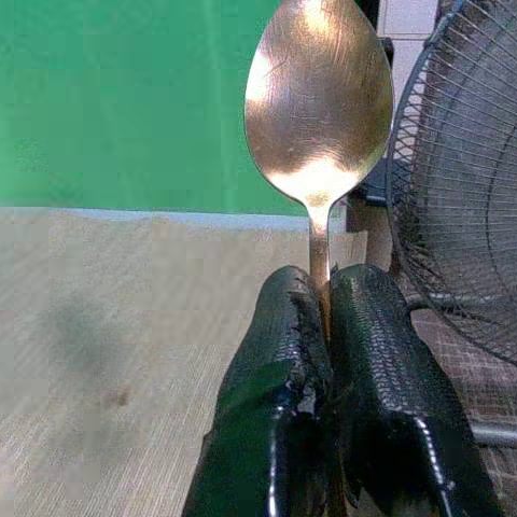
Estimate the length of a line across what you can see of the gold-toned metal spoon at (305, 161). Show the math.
True size ~ 3.2 cm
Opposite edges: (255, 161), (375, 161)
Apparent size = 375 - 255 = 120 px
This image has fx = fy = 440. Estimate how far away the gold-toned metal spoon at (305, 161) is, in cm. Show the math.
Distance = focal length * true size / apparent size = 440 * 3.2 / 120 = 11.7 cm
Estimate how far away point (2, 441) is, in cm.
19.3
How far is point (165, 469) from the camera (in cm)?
18.3
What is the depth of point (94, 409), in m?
0.204
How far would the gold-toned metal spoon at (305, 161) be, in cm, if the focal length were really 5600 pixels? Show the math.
Distance = focal length * true size / apparent size = 5600 * 3.2 / 120 = 149.3 cm
